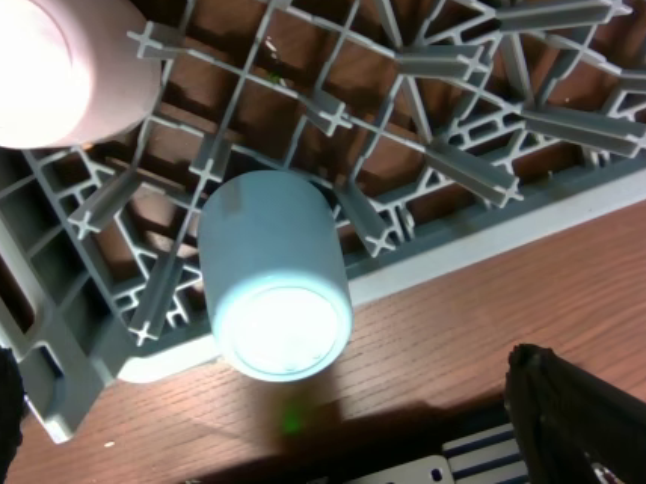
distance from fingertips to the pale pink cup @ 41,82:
0.123 metres
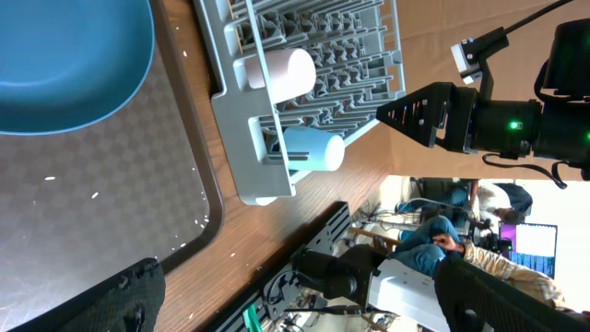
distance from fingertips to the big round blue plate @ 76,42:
0.311 metres
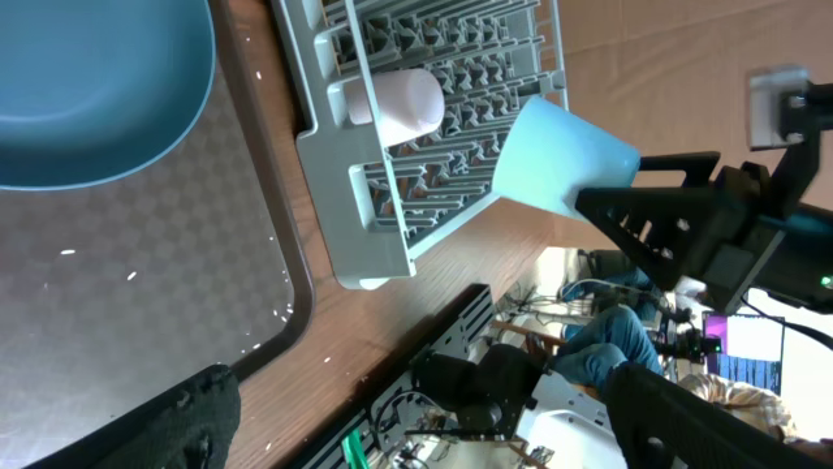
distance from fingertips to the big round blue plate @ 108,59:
0.312 metres
